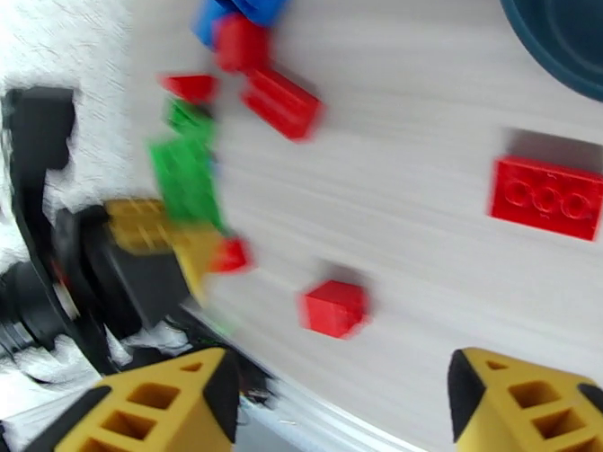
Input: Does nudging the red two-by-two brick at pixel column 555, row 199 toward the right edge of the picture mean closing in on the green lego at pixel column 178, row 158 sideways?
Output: No.
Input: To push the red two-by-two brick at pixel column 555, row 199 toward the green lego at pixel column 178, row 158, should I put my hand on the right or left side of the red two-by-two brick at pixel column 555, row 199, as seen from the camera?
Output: Right.
